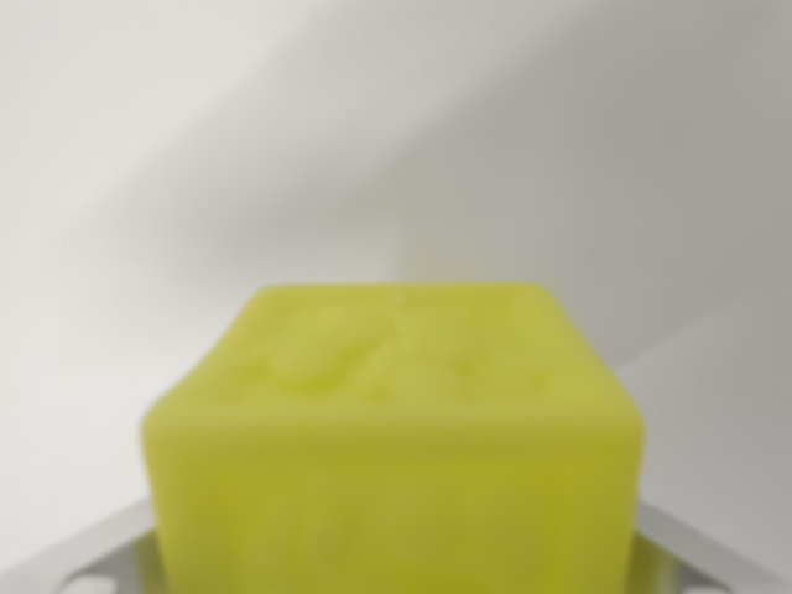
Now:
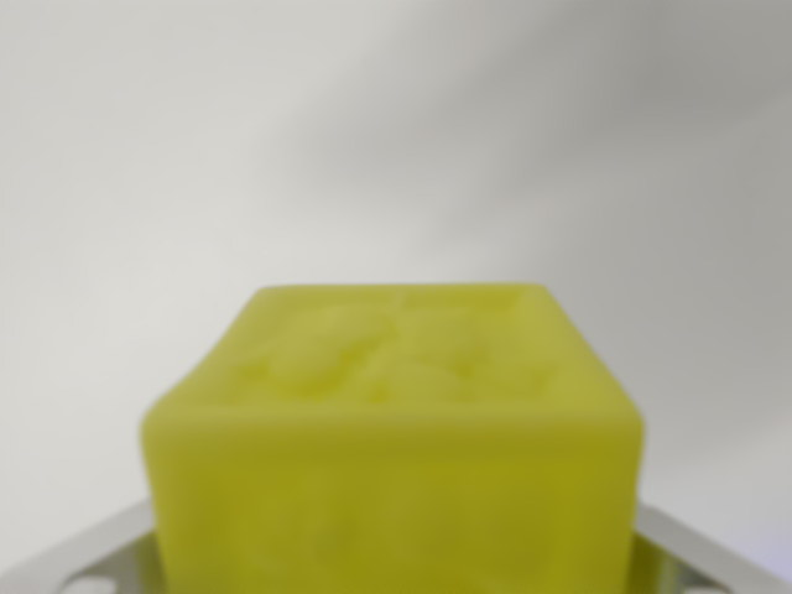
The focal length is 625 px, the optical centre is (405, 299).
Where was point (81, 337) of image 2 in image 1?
out of view
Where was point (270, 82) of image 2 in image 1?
[135, 54]
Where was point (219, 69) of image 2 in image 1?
[35, 31]
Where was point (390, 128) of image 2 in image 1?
[371, 143]
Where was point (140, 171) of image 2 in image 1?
out of view
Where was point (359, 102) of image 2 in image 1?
[310, 93]
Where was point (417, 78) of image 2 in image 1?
[423, 46]
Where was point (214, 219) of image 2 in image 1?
[47, 311]
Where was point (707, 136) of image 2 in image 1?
out of view
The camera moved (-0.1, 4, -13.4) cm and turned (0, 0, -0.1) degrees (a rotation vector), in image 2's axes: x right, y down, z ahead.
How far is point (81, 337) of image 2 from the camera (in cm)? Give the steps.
In image 1: out of view, so can't triangulate
Depth ≈ 31.1 cm
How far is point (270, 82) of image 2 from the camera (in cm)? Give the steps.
In image 1: (135, 54)
Lens distortion: small
With the camera's turn undone = (135, 54) rotated by (0, 0, 0.1) degrees = (135, 54)
Shift in x = 135 − 270 = -135 px
Pixels from centre = 135 − 405 = -270 px
Depth = (focal length × move right − pixels from centre × move ahead) / shift = (625 × (-0.1) − (-270) × (-13.4)) / (-135) = (-62.5 − 3618) / (-135) = -3680.5 / (-135) = 27.3 cm
